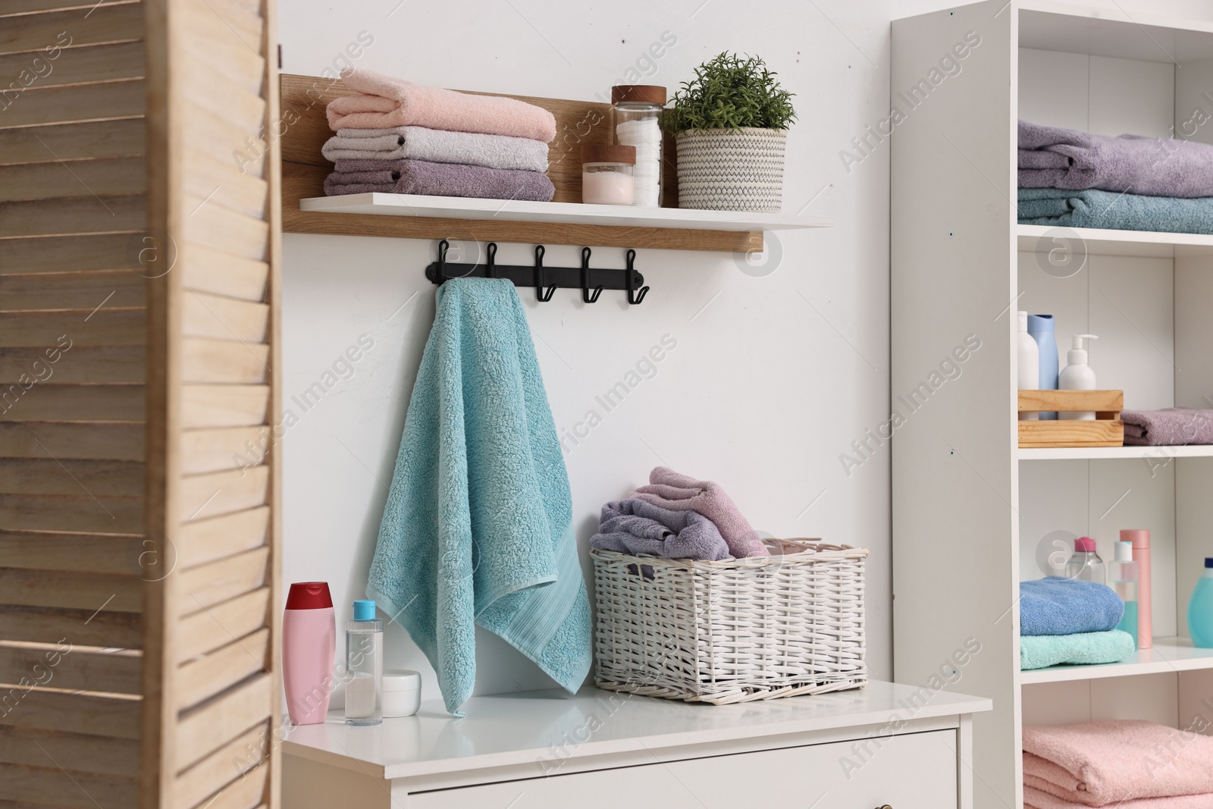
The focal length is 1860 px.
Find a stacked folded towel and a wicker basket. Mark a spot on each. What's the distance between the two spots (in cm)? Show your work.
Stacked folded towel: pixel (436, 141), depth ≈ 246.9 cm
Wicker basket: pixel (731, 622), depth ≈ 257.0 cm
Offset in the image plane ≈ 76.5 cm
Depth offset = 257.0 − 246.9 = 10.1 cm
Straight-line distance = √(offset in the image plane² + depth offset²) = √(76.5² + 10.1²) = 77.2 cm
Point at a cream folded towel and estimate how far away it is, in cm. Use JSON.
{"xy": [440, 148], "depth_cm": 247.5}
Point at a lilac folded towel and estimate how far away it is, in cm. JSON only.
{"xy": [436, 180], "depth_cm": 247.4}
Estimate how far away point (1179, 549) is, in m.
3.269
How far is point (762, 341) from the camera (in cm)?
292.0
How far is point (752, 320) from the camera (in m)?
2.911
